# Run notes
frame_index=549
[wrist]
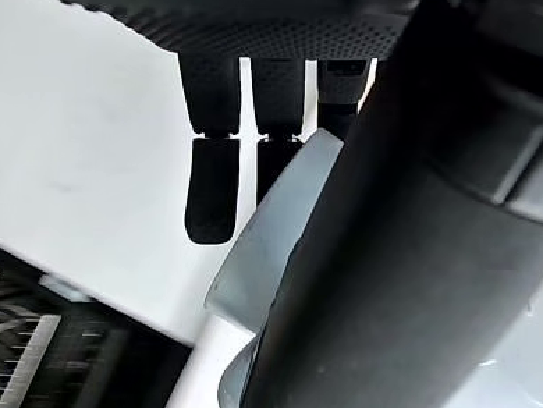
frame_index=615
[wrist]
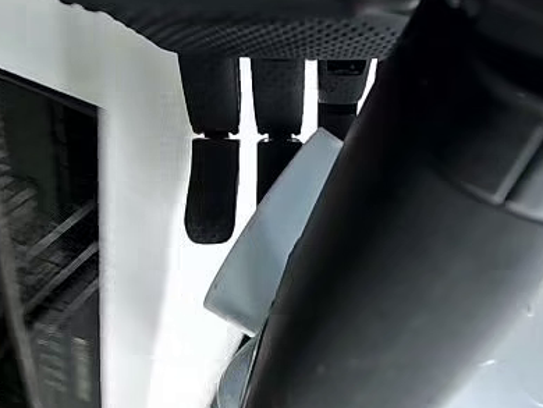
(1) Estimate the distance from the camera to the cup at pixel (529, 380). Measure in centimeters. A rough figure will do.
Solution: 14
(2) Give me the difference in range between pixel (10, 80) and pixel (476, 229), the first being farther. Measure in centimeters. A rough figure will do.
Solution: 18
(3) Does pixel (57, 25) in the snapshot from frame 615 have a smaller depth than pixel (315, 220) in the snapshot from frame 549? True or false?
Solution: false
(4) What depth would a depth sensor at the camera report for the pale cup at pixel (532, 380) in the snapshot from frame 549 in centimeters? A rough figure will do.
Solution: 14
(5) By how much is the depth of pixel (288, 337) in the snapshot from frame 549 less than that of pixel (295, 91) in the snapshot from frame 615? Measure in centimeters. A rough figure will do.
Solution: 7
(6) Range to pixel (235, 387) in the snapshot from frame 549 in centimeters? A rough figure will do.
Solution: 11
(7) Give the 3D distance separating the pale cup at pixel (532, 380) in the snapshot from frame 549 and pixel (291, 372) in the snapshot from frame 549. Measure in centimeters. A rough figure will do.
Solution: 12
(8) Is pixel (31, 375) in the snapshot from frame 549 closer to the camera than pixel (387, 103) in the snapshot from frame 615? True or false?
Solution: false
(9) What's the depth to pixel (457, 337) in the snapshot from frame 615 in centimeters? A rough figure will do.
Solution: 5
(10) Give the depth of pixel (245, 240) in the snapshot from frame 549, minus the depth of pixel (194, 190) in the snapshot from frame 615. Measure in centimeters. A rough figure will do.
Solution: -2
